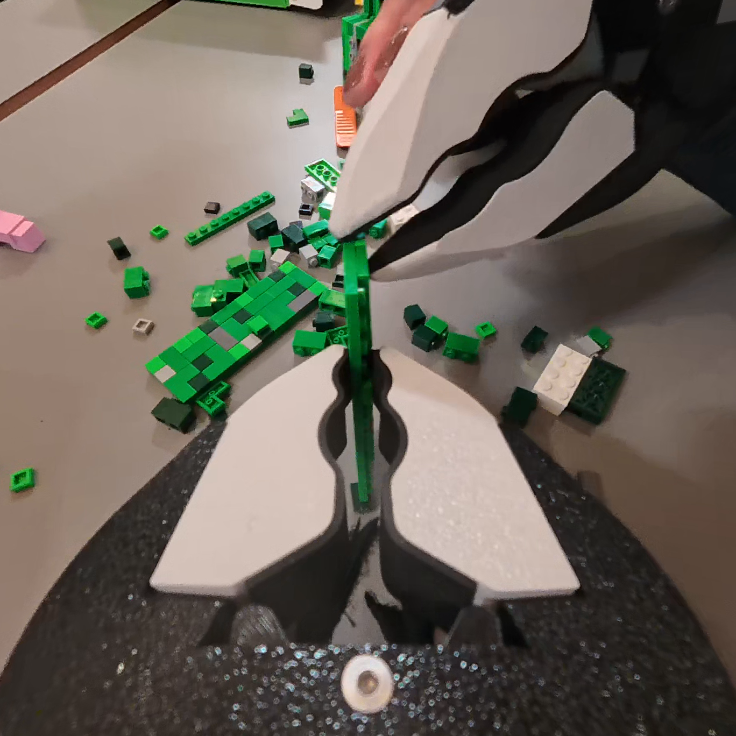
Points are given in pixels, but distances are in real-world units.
Straight-line distance, point x=154, y=405 to point x=142, y=237: twelve centimetres.
Judging by eye, point x=245, y=126 is thirty-four centimetres from the camera.
Looking through the camera, point x=322, y=33 is about forty-three centimetres away.
The range from the camera to point x=245, y=568 is six centimetres.
From the lens, point x=154, y=405 is about twenty centimetres away.
